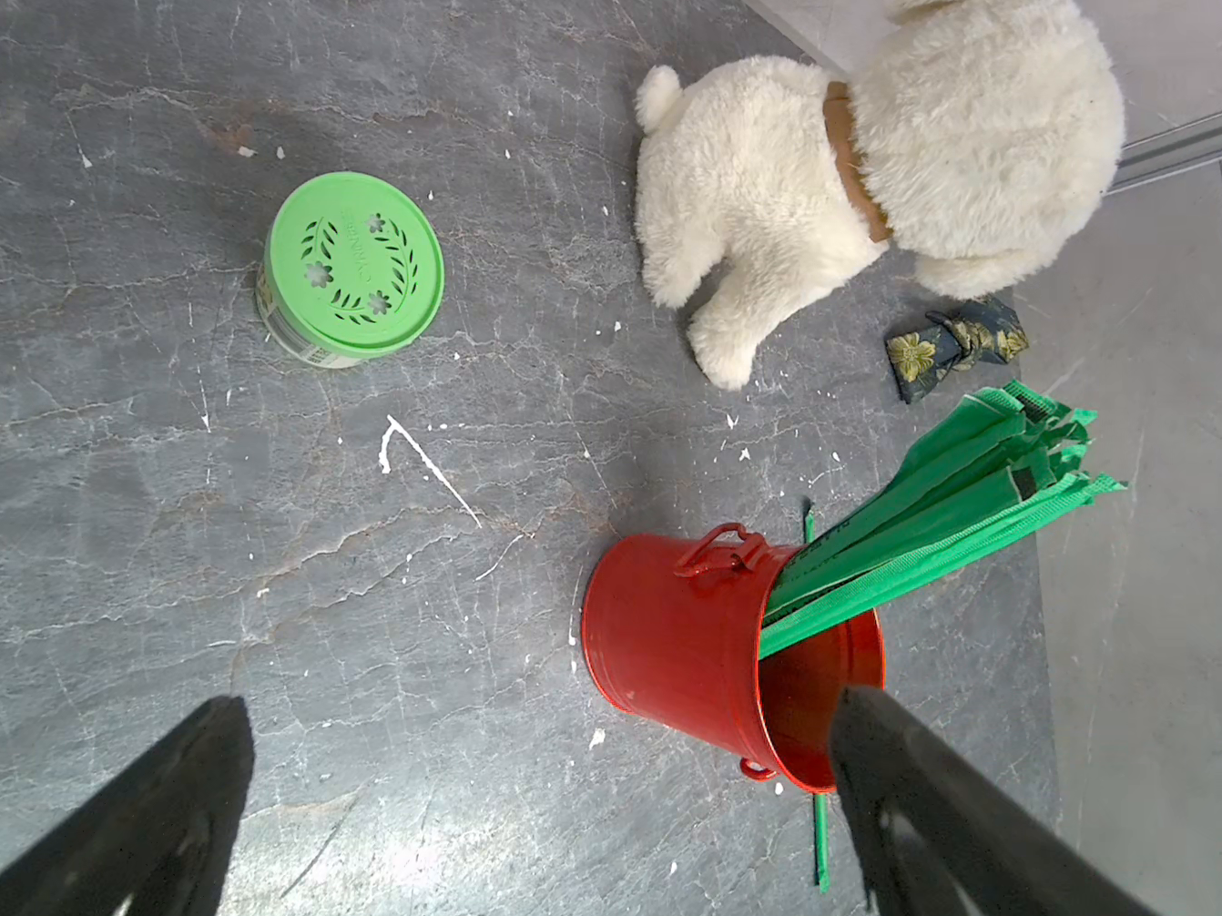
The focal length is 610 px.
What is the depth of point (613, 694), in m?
0.320
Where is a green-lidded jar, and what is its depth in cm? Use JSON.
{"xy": [348, 292], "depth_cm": 23.2}
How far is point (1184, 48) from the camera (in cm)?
57.2
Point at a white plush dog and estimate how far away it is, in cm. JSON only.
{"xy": [985, 99], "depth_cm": 26.6}
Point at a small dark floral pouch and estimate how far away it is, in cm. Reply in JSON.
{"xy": [973, 334], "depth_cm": 57.4}
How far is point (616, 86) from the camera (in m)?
0.397
